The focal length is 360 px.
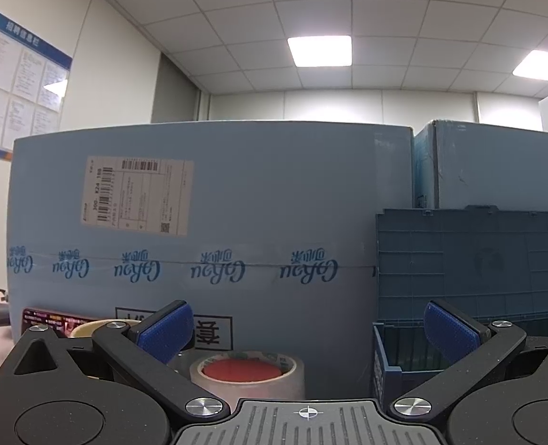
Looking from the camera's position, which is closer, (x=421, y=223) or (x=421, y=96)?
(x=421, y=223)

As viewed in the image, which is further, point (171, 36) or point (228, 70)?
point (228, 70)

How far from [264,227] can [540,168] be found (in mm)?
283

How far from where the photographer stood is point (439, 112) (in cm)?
364.7

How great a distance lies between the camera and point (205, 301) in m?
0.332

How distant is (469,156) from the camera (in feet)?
0.951

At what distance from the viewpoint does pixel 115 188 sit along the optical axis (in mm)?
341

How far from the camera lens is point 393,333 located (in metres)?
0.262

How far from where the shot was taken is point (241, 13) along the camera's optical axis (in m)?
2.486

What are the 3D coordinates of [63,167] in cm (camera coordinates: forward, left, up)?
(34.5, 23.7, 5.9)

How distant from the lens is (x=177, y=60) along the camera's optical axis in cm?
331.9

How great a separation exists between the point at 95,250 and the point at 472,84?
4.180 metres

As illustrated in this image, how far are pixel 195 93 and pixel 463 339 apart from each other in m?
4.275

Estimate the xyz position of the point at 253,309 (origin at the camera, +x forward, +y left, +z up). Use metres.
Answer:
(0.328, 0.020, -0.082)

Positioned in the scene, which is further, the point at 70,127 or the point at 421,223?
the point at 70,127

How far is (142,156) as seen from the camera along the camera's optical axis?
13.36 inches

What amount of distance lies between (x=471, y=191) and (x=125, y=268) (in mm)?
343
